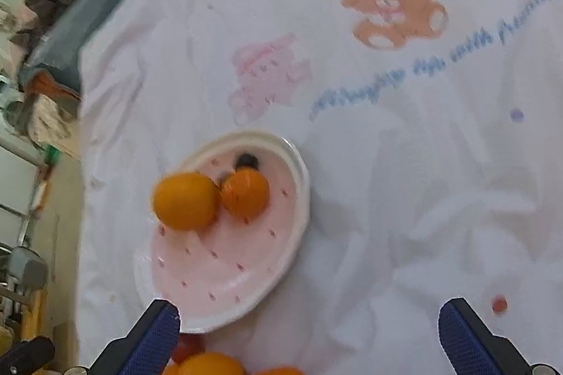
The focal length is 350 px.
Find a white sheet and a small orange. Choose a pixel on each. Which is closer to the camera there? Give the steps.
White sheet: pixel (492, 199), depth ≈ 21.0 cm
Small orange: pixel (243, 193), depth ≈ 29.1 cm
Comparison: 21.0 < 29.1
Closer: white sheet
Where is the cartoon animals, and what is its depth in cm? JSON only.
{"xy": [394, 10], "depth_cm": 32.9}
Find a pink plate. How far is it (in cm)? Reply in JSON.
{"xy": [232, 272], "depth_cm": 29.4}
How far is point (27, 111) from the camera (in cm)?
70.8
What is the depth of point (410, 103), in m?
0.274
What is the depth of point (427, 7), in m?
0.309
